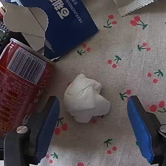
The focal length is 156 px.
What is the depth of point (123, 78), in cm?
13.9
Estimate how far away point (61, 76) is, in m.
0.153
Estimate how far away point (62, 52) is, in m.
0.156
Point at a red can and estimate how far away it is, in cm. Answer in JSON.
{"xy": [12, 87], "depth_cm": 11.1}
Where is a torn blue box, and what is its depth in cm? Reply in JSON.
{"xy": [52, 6], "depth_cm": 13.9}
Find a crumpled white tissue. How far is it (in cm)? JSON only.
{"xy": [87, 100], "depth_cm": 12.1}
